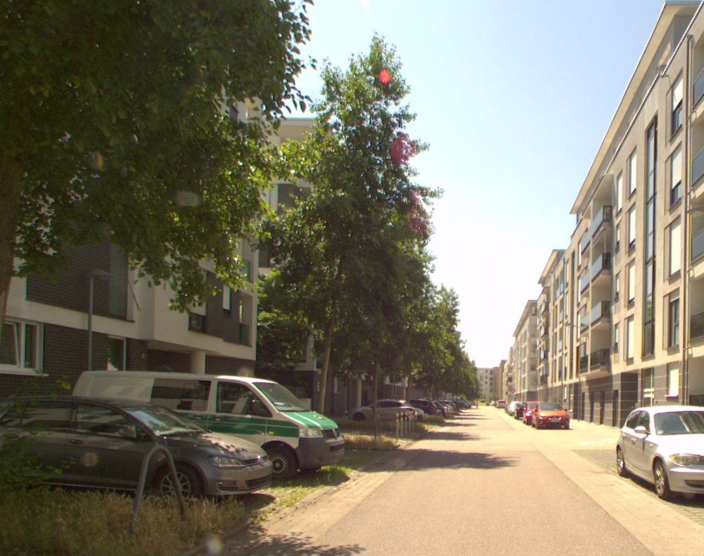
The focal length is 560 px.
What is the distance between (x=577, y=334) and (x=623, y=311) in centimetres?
1529

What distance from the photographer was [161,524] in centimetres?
598

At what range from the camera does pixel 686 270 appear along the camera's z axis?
18964mm

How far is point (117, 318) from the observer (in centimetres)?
1813

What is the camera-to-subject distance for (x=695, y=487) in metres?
6.53

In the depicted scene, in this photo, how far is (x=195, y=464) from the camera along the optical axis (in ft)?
25.8

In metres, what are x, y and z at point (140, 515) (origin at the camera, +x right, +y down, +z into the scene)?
(-2.36, 2.67, 6.55)

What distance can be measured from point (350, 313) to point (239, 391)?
9254mm

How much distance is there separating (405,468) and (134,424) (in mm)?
5779

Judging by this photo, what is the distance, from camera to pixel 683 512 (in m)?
6.28

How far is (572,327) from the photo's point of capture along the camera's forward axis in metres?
46.2

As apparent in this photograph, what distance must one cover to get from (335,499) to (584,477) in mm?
4841

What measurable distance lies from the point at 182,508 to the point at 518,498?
15.0 feet

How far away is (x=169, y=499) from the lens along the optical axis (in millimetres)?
6990

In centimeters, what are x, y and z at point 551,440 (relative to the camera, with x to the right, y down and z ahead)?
(737, 579, 1903)

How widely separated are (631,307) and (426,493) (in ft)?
73.2

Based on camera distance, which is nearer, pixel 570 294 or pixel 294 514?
pixel 294 514

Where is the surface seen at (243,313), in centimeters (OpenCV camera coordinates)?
(-462, 170, 2698)

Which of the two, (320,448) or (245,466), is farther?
(320,448)

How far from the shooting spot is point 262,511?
756 centimetres

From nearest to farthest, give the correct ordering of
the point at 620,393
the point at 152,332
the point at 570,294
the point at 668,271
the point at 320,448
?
the point at 320,448 < the point at 152,332 < the point at 668,271 < the point at 620,393 < the point at 570,294

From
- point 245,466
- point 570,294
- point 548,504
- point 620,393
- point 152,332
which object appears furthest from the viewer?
point 570,294
